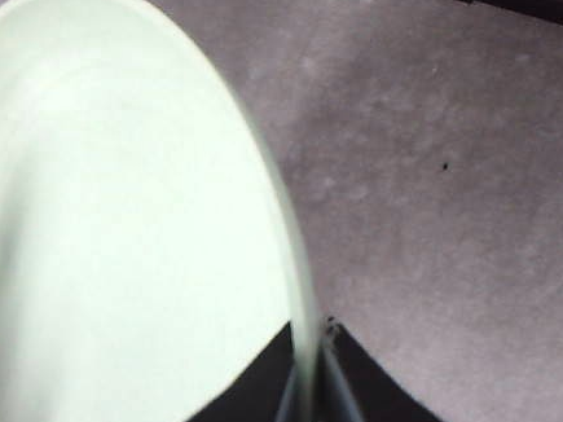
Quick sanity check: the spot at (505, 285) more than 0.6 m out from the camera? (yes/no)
no
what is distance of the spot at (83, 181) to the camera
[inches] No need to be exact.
8 in
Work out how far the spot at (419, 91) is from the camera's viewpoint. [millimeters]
362 mm
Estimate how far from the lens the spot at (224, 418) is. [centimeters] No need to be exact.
9 cm
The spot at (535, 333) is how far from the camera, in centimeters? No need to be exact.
32 cm
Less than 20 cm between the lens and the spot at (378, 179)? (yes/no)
no
